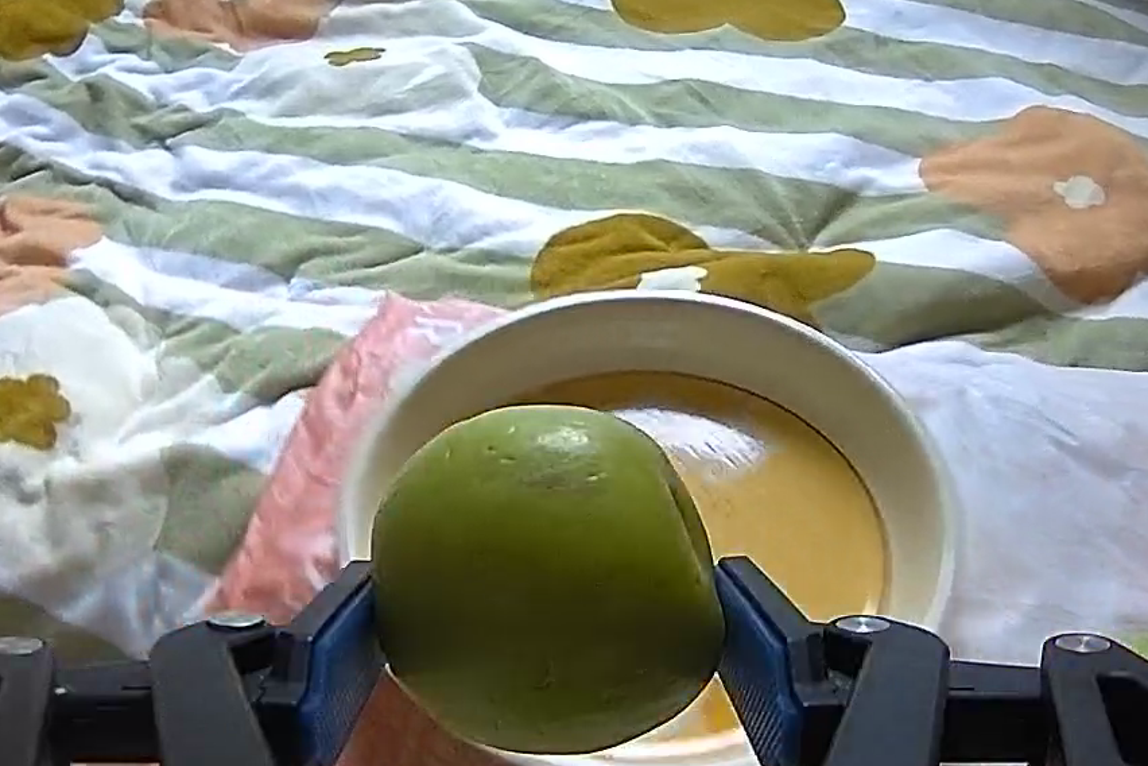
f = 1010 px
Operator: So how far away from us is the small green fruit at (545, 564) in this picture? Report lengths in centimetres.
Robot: 12.0 cm
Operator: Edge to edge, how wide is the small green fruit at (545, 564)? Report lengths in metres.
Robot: 0.044 m
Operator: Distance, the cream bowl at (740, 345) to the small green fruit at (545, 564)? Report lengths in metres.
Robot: 0.266 m
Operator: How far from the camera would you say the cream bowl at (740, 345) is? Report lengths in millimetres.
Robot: 375 mm
